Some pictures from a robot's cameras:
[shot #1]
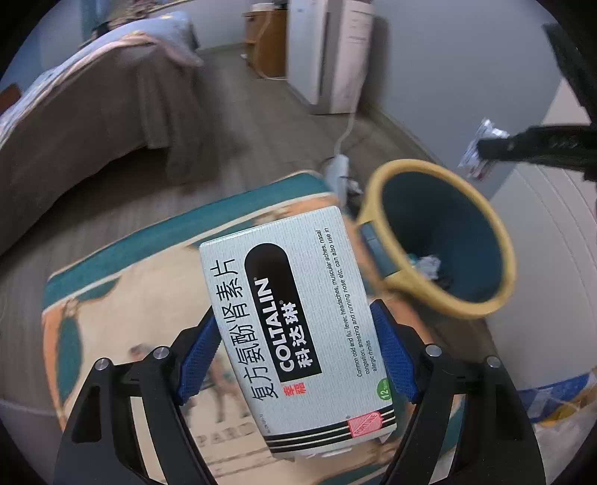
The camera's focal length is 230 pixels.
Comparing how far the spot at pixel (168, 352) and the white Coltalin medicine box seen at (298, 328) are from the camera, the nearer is the spot at pixel (168, 352).
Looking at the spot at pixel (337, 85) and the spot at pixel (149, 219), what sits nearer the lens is the spot at pixel (149, 219).
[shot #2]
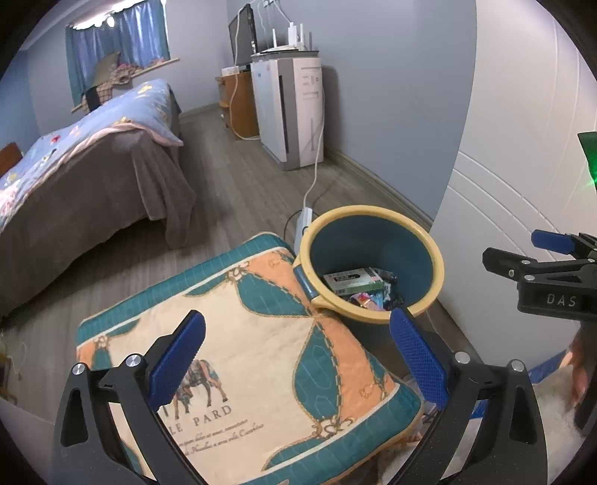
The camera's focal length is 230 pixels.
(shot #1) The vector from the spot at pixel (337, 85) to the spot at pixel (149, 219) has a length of 87.8 cm.
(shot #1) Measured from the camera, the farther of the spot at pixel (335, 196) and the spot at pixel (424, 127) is the spot at pixel (424, 127).
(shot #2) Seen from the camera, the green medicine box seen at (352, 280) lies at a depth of 50.7 cm.
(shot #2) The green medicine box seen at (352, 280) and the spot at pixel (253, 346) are 27.9 cm apart.
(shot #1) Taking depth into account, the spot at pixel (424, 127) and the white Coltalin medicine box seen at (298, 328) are 87.0 cm apart.
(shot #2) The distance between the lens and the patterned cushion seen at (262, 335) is 32.4 cm.
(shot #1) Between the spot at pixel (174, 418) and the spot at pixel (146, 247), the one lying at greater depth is the spot at pixel (146, 247).
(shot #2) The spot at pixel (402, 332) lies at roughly 9.4 cm from the camera.
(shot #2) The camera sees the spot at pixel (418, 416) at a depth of 23.1 cm.
